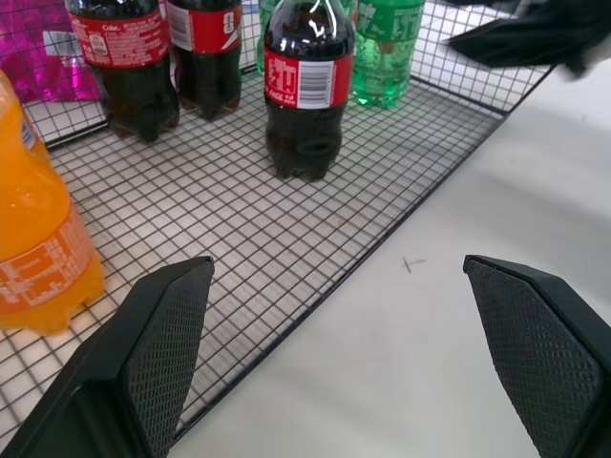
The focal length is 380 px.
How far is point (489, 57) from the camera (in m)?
0.22
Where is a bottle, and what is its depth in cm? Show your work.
Location: (121, 33)
Endpoints: (95, 75), (168, 51)
Apparent size = √((168 − 95)² + (75 − 51)²) = 77 px
Real size ≈ 5.5 cm
Distance = focal length × real size / apparent size = 380 × 5.5 / 77 = 27.1 cm
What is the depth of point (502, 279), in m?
0.09
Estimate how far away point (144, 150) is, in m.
0.31
